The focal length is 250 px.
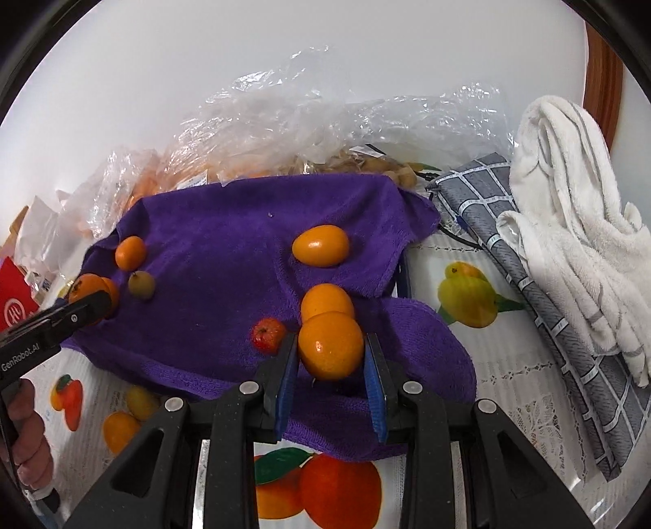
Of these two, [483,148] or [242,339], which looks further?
[483,148]

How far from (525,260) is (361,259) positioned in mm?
128

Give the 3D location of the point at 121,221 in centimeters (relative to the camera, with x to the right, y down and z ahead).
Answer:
(-27.0, -7.2, 23.3)

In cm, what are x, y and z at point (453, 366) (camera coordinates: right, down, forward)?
(5.8, 4.2, 10.2)

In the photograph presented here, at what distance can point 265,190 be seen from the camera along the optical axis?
24.2cm

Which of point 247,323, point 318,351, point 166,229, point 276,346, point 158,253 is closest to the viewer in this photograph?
point 318,351

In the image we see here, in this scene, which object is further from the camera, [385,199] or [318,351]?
[385,199]

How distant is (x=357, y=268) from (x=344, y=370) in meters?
0.091

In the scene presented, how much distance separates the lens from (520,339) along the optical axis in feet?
0.453

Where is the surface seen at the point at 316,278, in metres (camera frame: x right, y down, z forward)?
(-0.010, 0.001, 0.184)

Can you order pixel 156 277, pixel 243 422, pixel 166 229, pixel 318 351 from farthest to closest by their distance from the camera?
1. pixel 166 229
2. pixel 156 277
3. pixel 318 351
4. pixel 243 422

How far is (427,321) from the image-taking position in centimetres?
11.6

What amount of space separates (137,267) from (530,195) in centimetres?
40.7

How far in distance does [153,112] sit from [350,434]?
18.85 inches

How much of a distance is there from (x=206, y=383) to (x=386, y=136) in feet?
0.791

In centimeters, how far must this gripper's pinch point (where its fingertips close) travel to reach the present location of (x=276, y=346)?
3.2

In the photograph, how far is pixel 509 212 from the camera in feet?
0.500

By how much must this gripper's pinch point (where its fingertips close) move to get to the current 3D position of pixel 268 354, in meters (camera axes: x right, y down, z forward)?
(-0.037, 0.009, 0.010)

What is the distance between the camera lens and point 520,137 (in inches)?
7.48

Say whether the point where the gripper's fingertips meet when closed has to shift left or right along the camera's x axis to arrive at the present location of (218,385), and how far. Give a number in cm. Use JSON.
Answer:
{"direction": "left", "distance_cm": 5.4}

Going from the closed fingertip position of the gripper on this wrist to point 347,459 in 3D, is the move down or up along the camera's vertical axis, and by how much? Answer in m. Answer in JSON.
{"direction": "down", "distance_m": 0.056}

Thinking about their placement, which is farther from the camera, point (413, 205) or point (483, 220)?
point (413, 205)

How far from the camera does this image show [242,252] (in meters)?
0.213

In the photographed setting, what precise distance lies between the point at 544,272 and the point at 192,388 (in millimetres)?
229

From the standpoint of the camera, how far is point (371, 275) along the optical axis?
16.5 centimetres

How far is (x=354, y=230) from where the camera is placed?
0.213 metres

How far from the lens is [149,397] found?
0.119m
